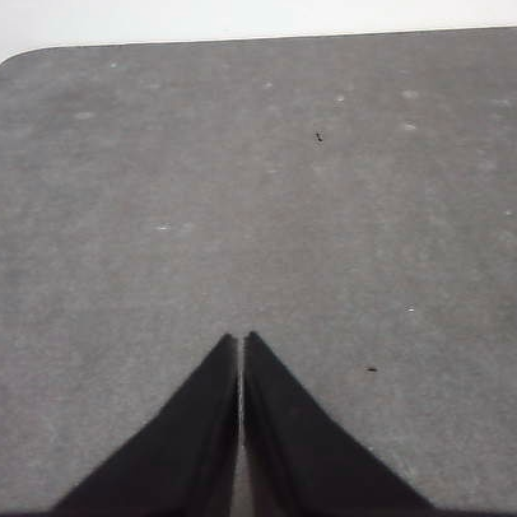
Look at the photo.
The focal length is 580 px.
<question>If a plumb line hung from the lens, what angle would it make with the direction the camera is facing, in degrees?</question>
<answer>52</answer>
